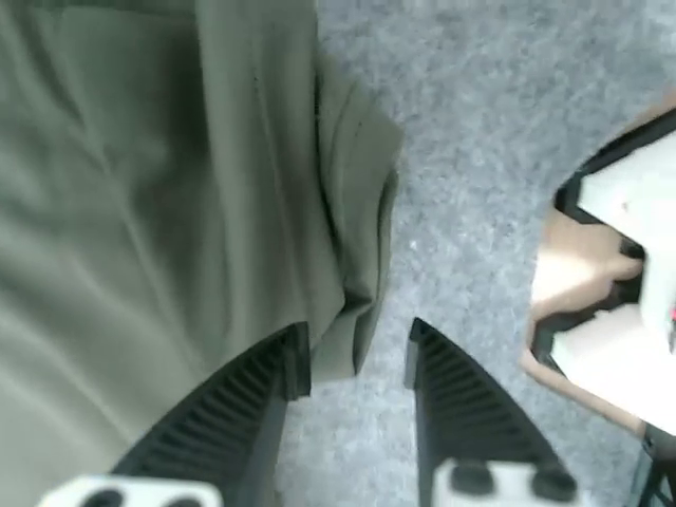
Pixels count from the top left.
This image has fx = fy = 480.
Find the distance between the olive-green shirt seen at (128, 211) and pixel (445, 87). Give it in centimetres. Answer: 10.1 cm
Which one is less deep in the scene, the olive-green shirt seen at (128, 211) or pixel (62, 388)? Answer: the olive-green shirt seen at (128, 211)
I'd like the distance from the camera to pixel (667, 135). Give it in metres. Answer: 0.144 m
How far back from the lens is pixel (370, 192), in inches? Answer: 5.8 in
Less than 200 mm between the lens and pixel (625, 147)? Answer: yes
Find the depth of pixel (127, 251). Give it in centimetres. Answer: 14.9 cm
